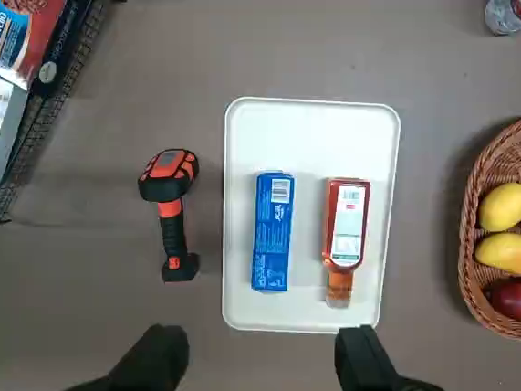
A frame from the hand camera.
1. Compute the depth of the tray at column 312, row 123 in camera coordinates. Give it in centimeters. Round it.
54 cm
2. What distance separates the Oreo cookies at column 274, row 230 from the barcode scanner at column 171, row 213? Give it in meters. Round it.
0.14 m
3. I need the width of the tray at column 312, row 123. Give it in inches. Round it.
11 in
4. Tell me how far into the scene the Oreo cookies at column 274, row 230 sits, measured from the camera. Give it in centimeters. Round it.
51 cm
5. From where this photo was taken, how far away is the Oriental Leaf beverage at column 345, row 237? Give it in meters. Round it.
0.51 m
